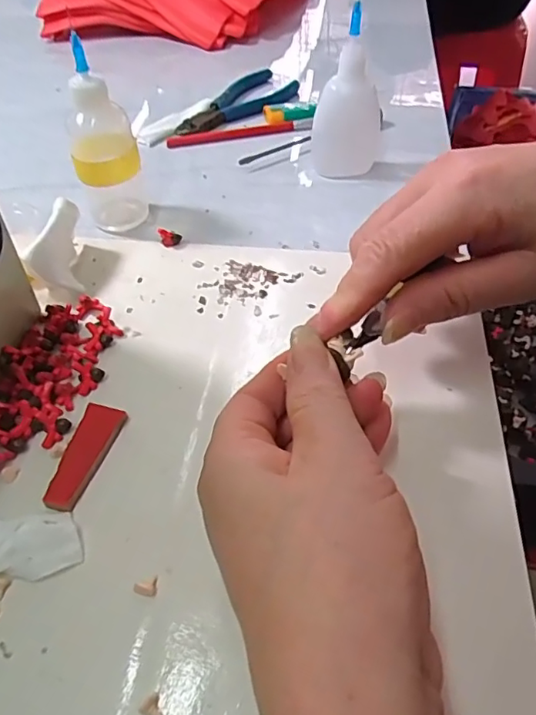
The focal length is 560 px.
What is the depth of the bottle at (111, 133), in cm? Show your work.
Opposite edges: (72, 31), (132, 229)
Real size across the view ~ 12.4 cm
Size in the image = sqrt((132 - 72)**2 + (229 - 31)**2) = 207 px
Depth = focal length * real size / size in the image = 560 * 12.4 / 207 = 33.5 cm
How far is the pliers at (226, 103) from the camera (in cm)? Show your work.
Opposite edges: (164, 136), (298, 81)
Real size across the view ~ 11.8 cm
Size in the image = sqrt((298 - 164)**2 + (136 - 81)**2) = 145 px
Depth = focal length * real size / size in the image = 560 * 11.8 / 145 = 45.6 cm
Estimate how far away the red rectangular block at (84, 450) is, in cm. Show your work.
Opposite edges: (110, 407), (57, 511)
Real size across the view ~ 5.0 cm
Size in the image = sqrt((110 - 57)**2 + (511 - 407)**2) = 117 px
Depth = focal length * real size / size in the image = 560 * 5.0 / 117 = 23.9 cm
